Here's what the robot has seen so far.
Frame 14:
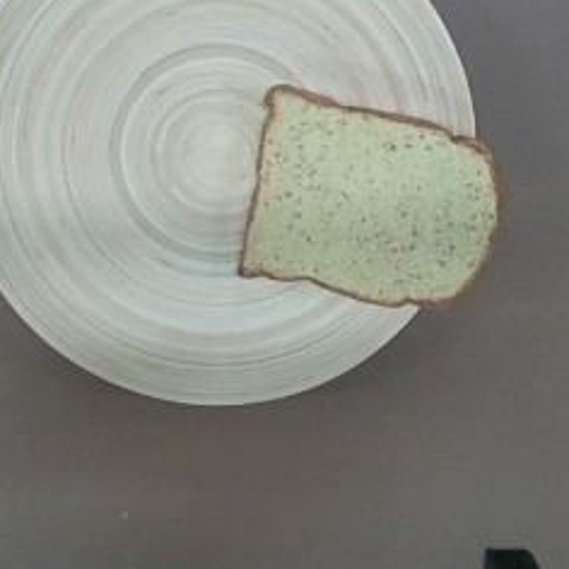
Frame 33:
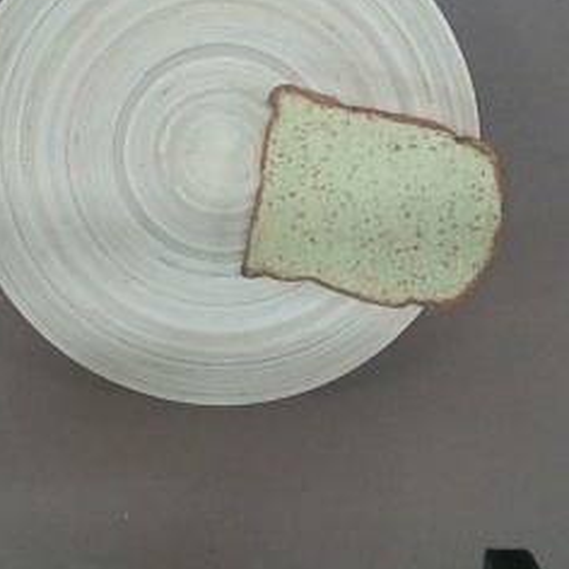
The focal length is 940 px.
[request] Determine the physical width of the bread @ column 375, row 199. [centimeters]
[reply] 14.0 cm
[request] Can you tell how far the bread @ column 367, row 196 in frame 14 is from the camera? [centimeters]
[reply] 53.8 cm
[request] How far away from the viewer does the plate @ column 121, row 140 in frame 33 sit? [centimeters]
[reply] 56.2 cm
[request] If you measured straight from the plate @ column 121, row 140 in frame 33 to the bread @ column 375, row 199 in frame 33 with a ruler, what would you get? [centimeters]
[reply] 15.5 cm
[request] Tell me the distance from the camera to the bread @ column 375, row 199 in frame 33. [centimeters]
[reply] 53.7 cm
